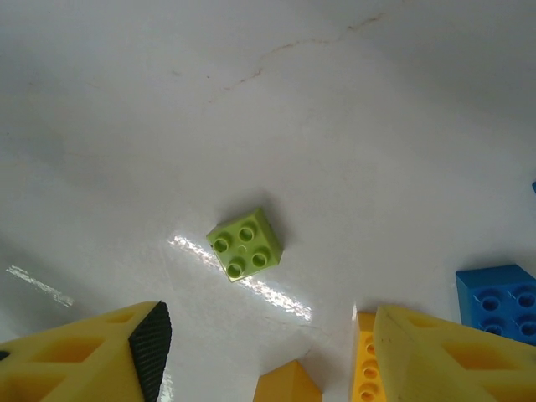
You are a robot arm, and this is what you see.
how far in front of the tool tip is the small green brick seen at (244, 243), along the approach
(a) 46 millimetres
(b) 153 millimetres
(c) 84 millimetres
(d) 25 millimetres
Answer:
c
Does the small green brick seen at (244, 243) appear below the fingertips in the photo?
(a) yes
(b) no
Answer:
b
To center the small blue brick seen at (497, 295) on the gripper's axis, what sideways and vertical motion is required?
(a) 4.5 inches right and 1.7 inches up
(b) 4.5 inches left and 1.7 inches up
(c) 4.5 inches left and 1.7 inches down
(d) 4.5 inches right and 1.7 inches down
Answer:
d
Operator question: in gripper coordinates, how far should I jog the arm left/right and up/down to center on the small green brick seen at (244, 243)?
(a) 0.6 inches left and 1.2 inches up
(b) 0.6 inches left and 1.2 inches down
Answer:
b
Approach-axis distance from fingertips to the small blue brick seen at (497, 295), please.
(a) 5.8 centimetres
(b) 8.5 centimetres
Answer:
a
